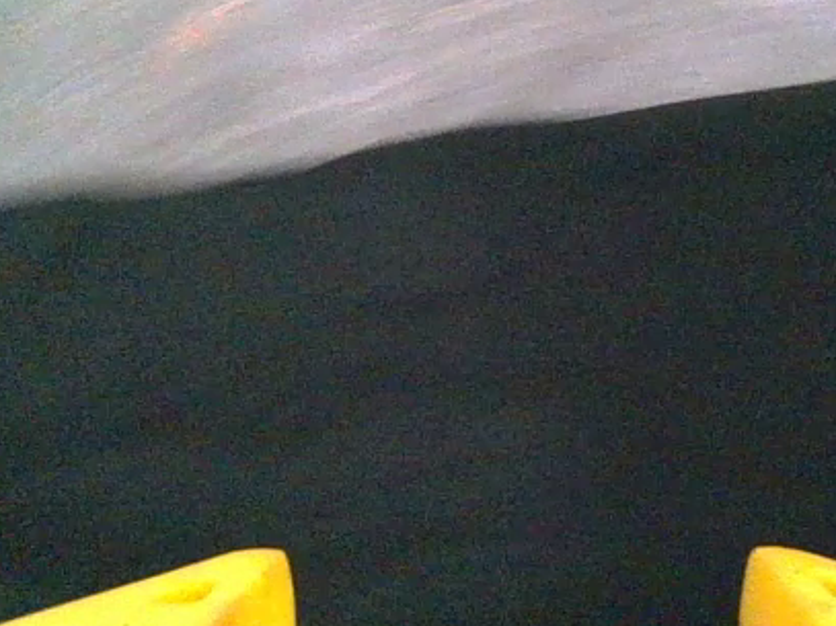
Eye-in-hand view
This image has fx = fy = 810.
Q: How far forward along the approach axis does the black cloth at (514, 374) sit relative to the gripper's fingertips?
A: Approximately 103 mm.
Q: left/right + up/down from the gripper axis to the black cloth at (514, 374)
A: 1 mm left, 36 mm down.
